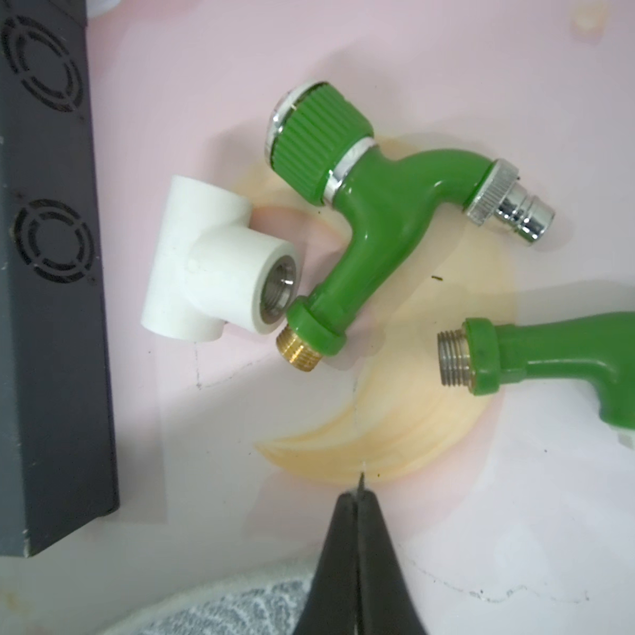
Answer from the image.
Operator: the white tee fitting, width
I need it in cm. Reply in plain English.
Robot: The white tee fitting measures 5.9 centimetres across.
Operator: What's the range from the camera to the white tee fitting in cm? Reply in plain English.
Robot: Along the camera's viewing axis, the white tee fitting is 13.6 centimetres out.
